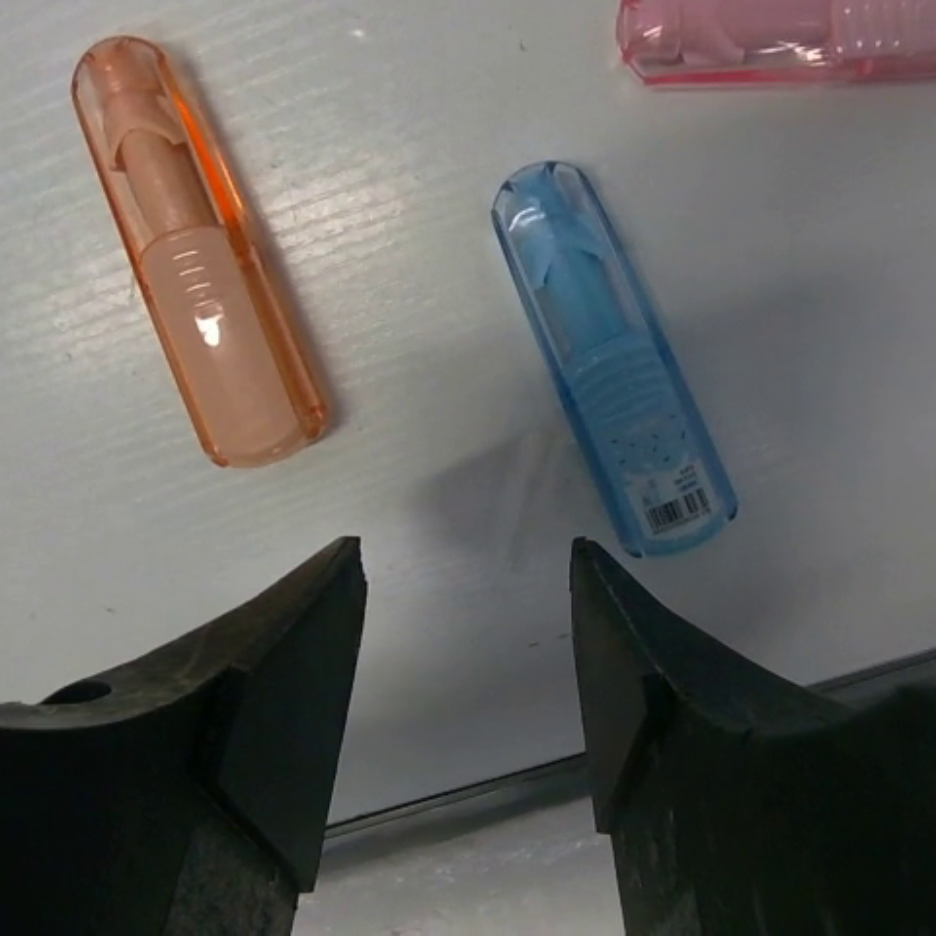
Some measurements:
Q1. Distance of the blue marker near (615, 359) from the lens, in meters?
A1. 0.150 m.

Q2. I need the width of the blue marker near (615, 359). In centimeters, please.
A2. 2.3 cm.

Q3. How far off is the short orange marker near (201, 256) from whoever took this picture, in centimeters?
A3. 14.7 cm.

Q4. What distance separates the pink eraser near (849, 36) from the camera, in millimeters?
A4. 134 mm.

